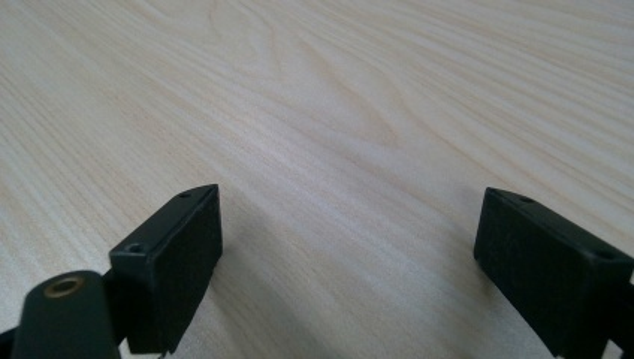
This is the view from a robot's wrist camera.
[INFO] depth to pixel (565, 136): 12.5 centimeters
[INFO] pixel (556, 322) depth: 6.2 centimeters
[INFO] greater camera distance (pixel (68, 38), pixel (219, 129)): Pixel (68, 38)
